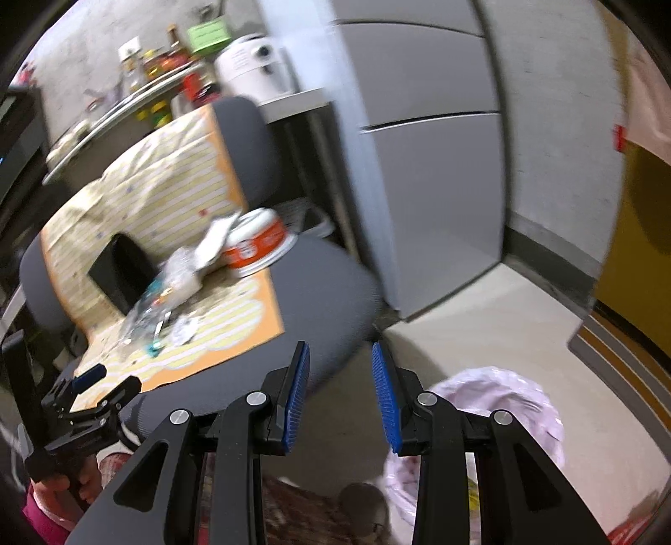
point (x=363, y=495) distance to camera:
18 inches
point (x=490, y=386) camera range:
14 inches
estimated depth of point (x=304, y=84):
25 inches
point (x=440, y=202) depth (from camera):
25 inches
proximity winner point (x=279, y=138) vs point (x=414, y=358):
point (x=414, y=358)
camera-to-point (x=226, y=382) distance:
10 inches
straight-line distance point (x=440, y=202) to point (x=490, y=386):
19 inches
